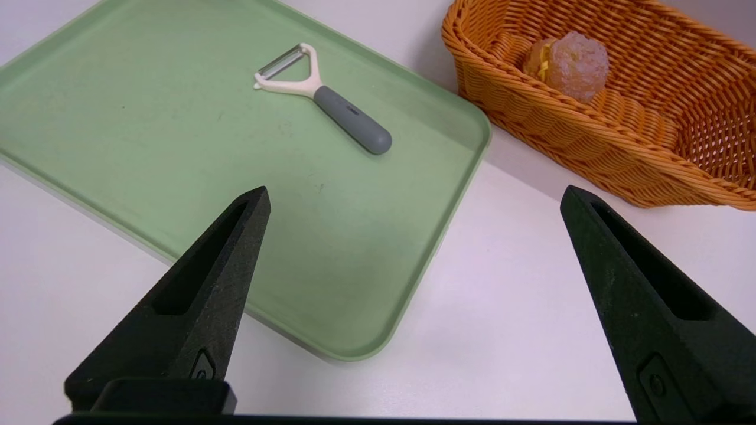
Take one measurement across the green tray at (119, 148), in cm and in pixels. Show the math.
Actual size ~ 38.5 cm
Edge pixels: (42, 40), (436, 251)
Size in the image = sqrt((436 - 42)**2 + (251 - 40)**2) = 447 px
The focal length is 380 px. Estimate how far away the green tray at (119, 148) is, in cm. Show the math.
Depth = focal length * actual size / size in the image = 380 * 38.5 / 447 = 32.7 cm
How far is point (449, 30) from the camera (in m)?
0.31
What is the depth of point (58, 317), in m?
0.26
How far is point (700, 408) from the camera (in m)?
0.06
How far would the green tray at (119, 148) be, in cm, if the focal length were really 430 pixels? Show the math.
Depth = focal length * actual size / size in the image = 430 * 38.5 / 447 = 37.0 cm
